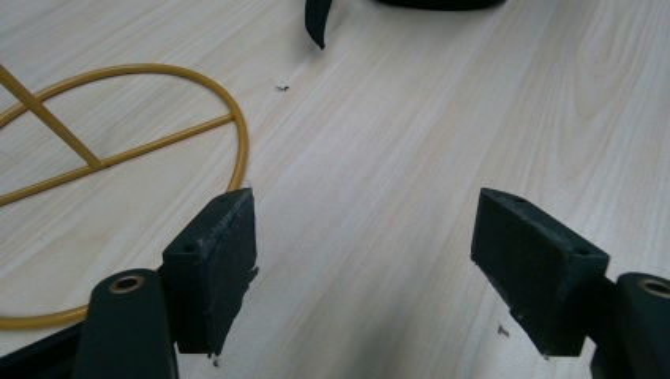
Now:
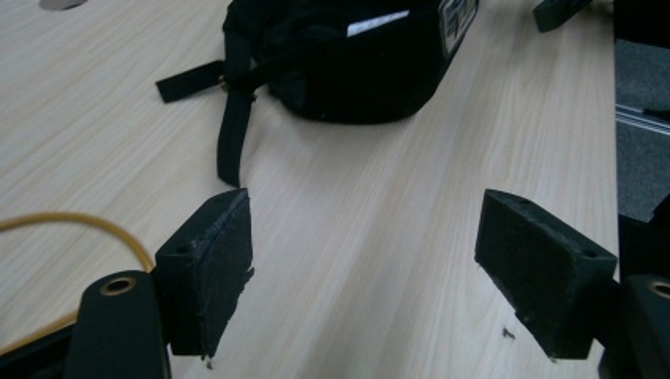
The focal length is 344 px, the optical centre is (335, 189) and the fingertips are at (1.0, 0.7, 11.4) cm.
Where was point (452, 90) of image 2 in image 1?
out of view
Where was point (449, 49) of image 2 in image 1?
out of view
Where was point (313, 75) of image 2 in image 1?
out of view
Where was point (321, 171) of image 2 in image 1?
[393, 59]
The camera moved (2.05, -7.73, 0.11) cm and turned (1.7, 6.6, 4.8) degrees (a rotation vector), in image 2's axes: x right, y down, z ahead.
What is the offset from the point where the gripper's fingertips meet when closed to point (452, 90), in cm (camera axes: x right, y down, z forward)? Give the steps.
Match in image 1: out of view, so can't triangulate
Depth by eye ≈ 27.4 cm
Right of the camera = (x - centre x) * depth / focal length = (452 - 335) * 27.4 / 344 = 9.3 cm
Down from the camera = (y - centre y) * depth / focal length = (90 - 189) * 27.4 / 344 = -7.9 cm
From the fingertips = (right, down, depth) - fingertips = (9.3, -7.9, 27.4) - (1.0, 0.7, 11.4) = (8.3, -8.6, 16.0) cm
Is that point where the fingertips would close? no
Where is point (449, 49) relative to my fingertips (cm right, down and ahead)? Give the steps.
Match in image 1: out of view, so can't triangulate
Depth by eye ≈ 19.0 cm
Right of the camera = (x - centre x) * depth / focal length = (449 - 335) * 19.0 / 344 = 6.3 cm
Down from the camera = (y - centre y) * depth / focal length = (49 - 189) * 19.0 / 344 = -7.7 cm
From the fingertips = (right, down, depth) - fingertips = (6.3, -7.7, 19.0) - (1.0, 0.7, 11.4) = (5.3, -8.4, 7.6) cm
Is that point where the fingertips would close? no
